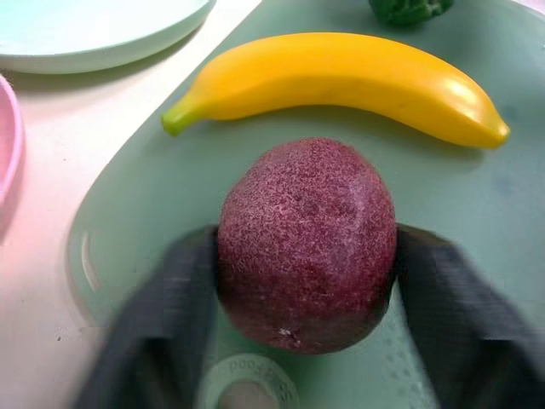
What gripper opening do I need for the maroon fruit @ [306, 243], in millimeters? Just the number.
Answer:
49
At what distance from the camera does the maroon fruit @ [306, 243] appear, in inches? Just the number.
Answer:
3.2
